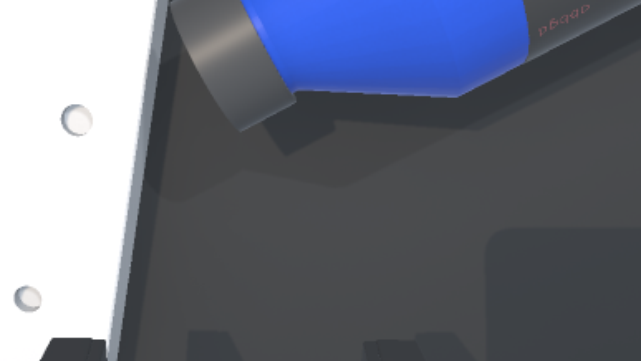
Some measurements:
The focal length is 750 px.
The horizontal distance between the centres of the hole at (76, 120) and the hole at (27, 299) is 4.6 cm.
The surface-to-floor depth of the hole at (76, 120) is 0.3 cm.
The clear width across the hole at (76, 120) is 0.7 cm.
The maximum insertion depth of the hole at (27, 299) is 0.3 cm.
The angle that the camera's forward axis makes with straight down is 13°.
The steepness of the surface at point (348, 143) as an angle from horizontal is 0°.
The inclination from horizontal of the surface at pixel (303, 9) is 31°.
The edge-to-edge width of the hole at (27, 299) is 0.7 cm.
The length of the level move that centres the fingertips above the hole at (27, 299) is 5.3 cm.
